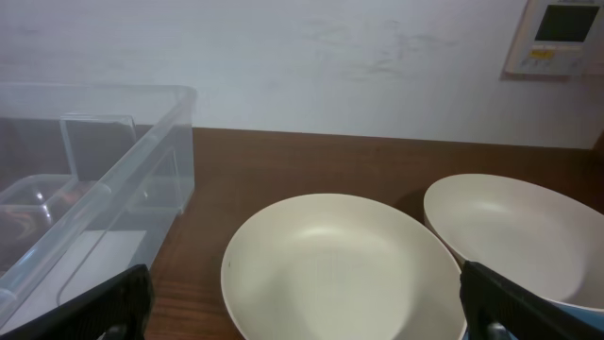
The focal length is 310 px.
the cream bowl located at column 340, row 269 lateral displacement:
4.1 centimetres to the right
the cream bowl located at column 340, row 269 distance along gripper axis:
17.4 centimetres
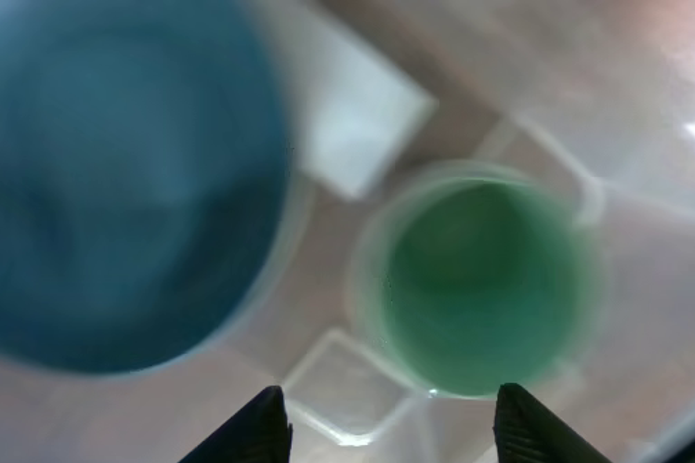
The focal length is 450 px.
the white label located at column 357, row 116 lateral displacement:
2.1 centimetres to the left
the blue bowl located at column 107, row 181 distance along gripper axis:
16.3 centimetres
